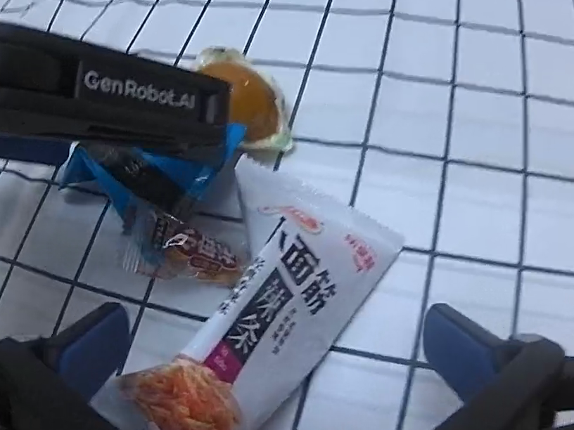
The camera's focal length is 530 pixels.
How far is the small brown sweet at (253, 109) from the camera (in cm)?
24.7
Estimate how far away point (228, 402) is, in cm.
14.6
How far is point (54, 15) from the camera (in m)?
0.326
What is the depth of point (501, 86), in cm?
24.5
